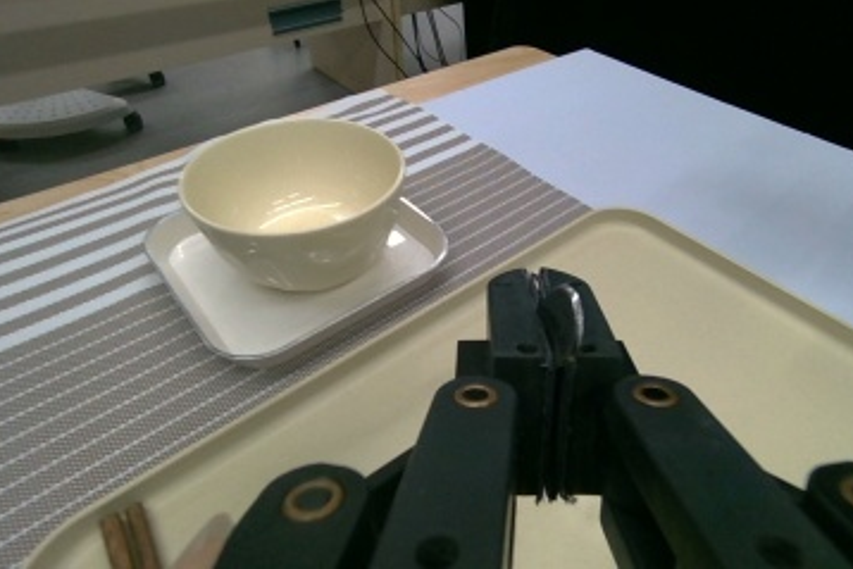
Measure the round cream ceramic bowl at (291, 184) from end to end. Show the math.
True size ≈ 10.9 cm
Edge pixels: (182, 204), (396, 204)
Size in the image = 396 - 182 = 214 px
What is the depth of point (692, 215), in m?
0.39
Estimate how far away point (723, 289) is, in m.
0.33
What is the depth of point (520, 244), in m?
0.35
